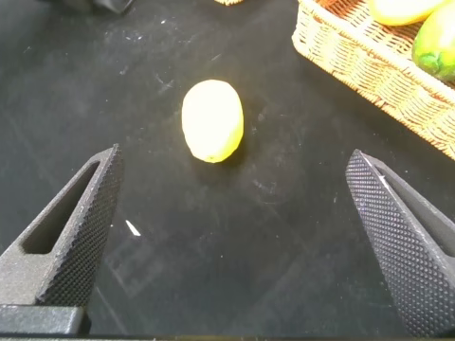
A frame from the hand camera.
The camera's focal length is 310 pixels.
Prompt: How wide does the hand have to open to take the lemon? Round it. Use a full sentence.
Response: The estimated width of the lemon is 6 cm.

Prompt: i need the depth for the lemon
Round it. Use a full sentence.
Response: The range from the camera to the lemon is 29 cm.

